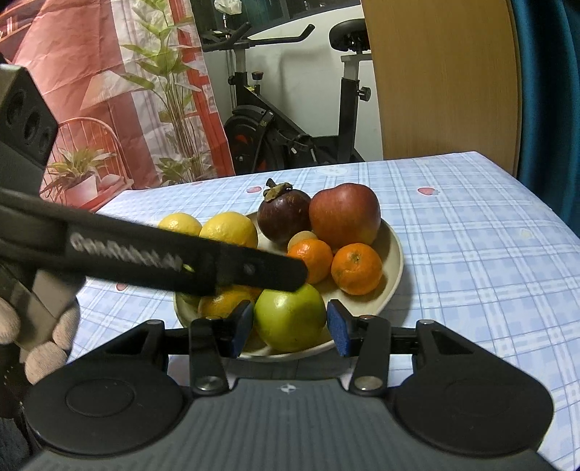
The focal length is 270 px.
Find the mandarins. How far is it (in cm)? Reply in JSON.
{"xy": [357, 268], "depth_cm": 18.7}
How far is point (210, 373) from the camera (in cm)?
6.1
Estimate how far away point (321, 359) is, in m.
0.165
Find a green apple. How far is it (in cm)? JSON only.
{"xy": [290, 317], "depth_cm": 13.4}
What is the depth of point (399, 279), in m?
0.173
